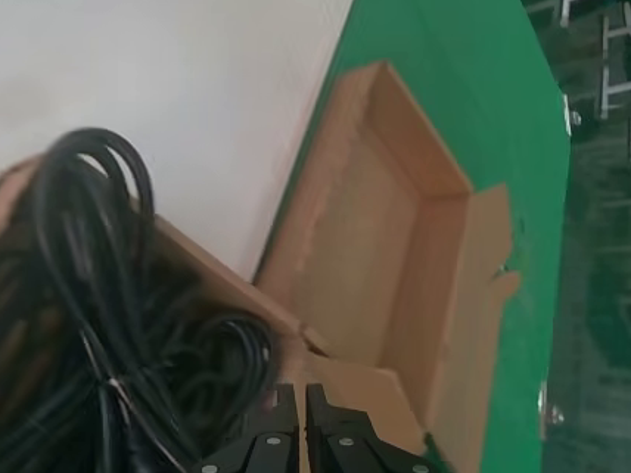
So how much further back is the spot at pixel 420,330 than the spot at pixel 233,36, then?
117 millimeters
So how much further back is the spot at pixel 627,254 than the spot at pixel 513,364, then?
3896 millimeters
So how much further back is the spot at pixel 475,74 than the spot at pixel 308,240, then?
359 millimeters
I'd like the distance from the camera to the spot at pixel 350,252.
490 millimeters
